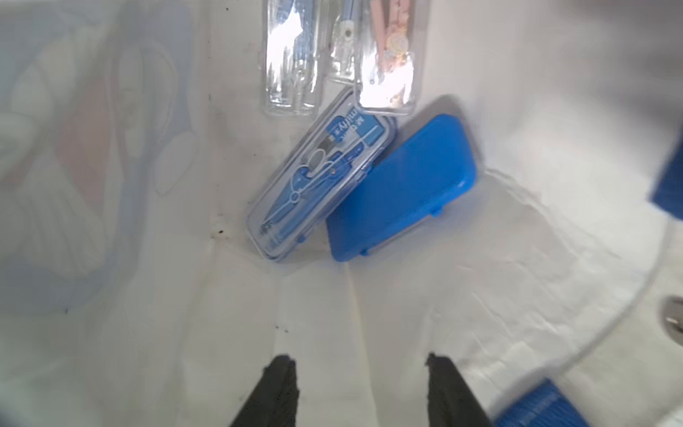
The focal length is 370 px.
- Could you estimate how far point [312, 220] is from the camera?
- Approximately 30.1 cm
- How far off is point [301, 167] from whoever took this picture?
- Approximately 29.5 cm
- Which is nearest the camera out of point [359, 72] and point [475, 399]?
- Point [475, 399]
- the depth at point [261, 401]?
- Approximately 8.2 cm
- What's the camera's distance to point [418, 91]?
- Approximately 25.1 cm
